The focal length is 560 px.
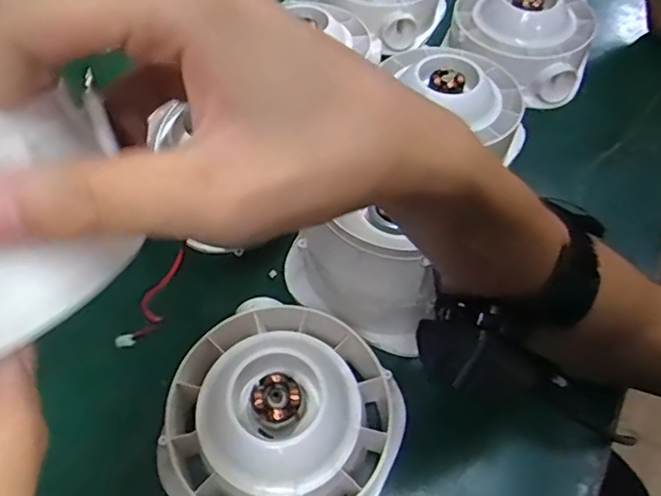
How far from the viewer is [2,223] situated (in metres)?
0.120

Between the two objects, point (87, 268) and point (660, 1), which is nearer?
point (87, 268)

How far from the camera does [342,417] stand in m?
0.321

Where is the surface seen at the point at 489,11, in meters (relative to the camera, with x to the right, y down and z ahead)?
(0.148, -0.222, 0.520)

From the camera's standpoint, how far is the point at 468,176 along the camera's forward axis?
0.587ft

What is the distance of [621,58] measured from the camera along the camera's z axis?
0.583 meters

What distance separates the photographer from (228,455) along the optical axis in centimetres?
30.4

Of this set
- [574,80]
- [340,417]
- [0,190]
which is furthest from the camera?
[574,80]

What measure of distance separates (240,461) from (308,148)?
0.218 m

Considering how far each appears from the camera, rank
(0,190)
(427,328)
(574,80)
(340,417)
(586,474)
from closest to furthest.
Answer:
(0,190), (340,417), (586,474), (427,328), (574,80)

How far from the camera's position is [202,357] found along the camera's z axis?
1.131 ft

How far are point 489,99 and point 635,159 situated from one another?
144 millimetres

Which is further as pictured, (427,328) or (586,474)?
(427,328)

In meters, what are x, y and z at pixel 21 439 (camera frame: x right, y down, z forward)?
(-0.070, 0.043, 0.125)

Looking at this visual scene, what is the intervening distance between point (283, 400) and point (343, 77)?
0.209m

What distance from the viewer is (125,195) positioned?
0.126m

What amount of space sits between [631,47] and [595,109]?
5.01 inches

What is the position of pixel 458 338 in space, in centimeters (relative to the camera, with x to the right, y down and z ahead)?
(8.9, 6.3, 40.2)

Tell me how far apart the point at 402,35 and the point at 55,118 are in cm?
48.3

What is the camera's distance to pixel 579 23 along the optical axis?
52.3 centimetres

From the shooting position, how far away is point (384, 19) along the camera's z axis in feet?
1.805

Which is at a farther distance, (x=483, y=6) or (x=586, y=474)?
(x=483, y=6)

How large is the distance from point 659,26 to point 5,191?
63.9cm
